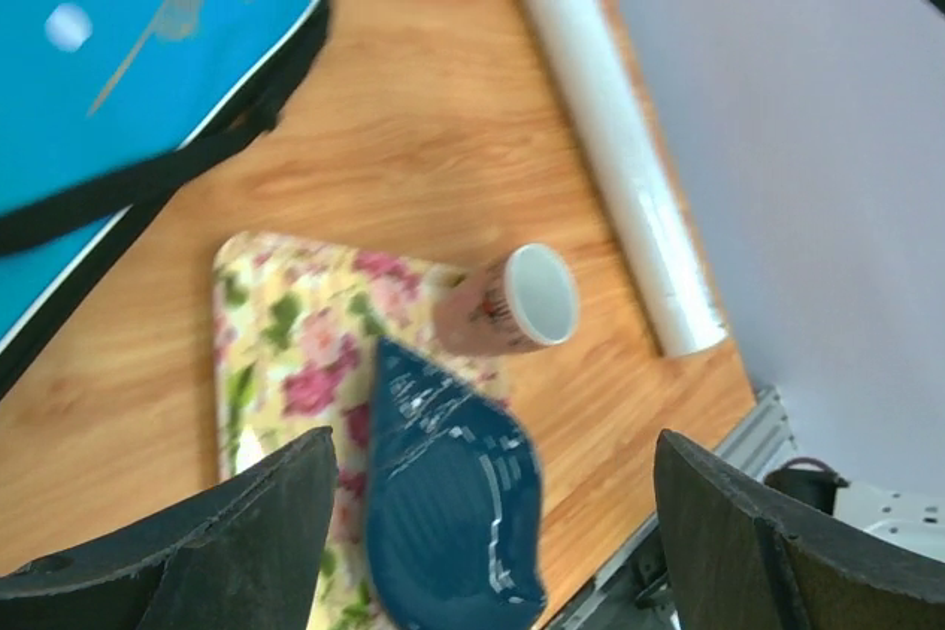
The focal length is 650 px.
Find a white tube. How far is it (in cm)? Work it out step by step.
Position in the image: (671, 264)
Opposite edges: (597, 182), (657, 158)
Span in the image = √((657 - 597)² + (182 - 158)²) = 65 px
True span ≈ 6.1 cm
Distance from the camera = focal length × true span / span in the image = 650 × 6.1 / 65 = 61.0 cm
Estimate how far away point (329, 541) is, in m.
0.376
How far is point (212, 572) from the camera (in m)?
0.084
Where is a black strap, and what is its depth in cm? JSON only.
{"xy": [47, 220], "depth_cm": 28.7}
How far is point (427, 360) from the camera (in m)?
0.413
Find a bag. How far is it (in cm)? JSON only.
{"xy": [47, 108], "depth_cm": 29.0}
